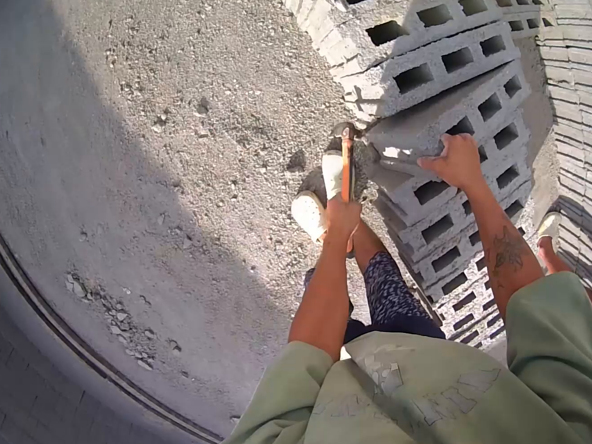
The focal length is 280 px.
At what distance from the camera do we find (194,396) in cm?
153.2

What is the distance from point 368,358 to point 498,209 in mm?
268

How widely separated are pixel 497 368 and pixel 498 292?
14.1 cm

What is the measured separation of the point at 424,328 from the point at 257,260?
0.738 meters

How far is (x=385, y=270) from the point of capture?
628 mm

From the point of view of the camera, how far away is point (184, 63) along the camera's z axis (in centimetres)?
78.1

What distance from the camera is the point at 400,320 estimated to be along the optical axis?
20.67 inches

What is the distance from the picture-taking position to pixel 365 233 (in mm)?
737

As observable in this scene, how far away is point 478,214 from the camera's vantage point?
0.332 metres

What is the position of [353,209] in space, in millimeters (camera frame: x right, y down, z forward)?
(113, -25, 536)

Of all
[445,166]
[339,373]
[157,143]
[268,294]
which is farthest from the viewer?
[268,294]

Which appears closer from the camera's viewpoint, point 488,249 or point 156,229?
point 488,249

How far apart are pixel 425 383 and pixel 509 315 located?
0.150 m

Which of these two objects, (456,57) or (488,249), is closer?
(488,249)

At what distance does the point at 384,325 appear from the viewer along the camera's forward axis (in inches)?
21.25

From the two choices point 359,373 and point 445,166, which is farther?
point 445,166

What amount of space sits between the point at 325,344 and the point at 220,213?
760 millimetres

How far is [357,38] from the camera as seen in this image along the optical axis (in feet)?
1.303

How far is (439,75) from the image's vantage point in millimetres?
418

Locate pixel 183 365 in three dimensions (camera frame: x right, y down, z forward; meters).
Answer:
(-0.705, 0.841, 1.399)

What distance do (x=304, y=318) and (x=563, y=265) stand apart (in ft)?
5.086

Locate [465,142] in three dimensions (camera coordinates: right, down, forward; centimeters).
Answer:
(26.2, -13.2, 36.3)

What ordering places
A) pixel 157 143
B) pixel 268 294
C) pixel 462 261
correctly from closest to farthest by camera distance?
pixel 462 261 → pixel 157 143 → pixel 268 294
